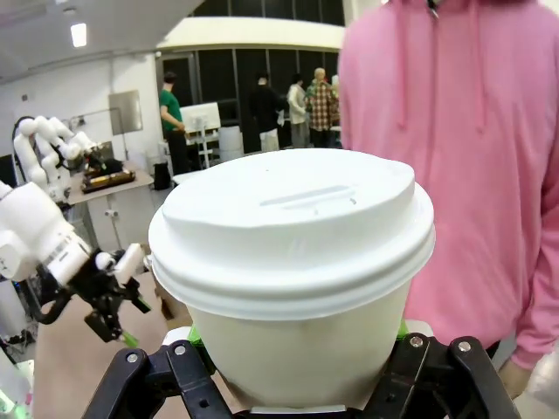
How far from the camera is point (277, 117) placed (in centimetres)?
455.0

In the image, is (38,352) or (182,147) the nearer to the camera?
(38,352)

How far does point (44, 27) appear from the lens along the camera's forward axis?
2582mm

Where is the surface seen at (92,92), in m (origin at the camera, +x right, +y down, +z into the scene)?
(-3.570, -2.366, 4.998)

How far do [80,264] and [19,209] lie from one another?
0.141 metres

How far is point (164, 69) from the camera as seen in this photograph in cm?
553.2

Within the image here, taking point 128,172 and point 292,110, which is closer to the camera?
point 128,172

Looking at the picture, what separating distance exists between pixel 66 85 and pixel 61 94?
20.7cm

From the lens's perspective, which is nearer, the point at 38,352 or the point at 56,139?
the point at 38,352

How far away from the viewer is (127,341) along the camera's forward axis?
484mm

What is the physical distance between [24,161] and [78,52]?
4.168 metres

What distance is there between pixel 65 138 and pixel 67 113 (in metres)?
3.989

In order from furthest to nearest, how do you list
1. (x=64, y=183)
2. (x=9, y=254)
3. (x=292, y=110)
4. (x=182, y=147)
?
(x=292, y=110) → (x=182, y=147) → (x=64, y=183) → (x=9, y=254)

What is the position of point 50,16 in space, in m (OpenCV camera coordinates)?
(-2.554, -2.230, 2.326)

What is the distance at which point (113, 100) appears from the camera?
5268mm

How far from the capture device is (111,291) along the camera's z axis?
48.7 centimetres

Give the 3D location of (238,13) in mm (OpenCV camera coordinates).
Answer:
(-870, -4246, 5680)

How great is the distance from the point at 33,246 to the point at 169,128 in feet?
13.394

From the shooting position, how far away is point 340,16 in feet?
21.912

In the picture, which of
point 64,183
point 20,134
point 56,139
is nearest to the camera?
point 20,134

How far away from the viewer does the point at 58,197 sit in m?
2.322

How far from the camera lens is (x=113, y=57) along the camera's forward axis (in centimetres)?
501.5

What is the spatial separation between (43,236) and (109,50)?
19.621 ft
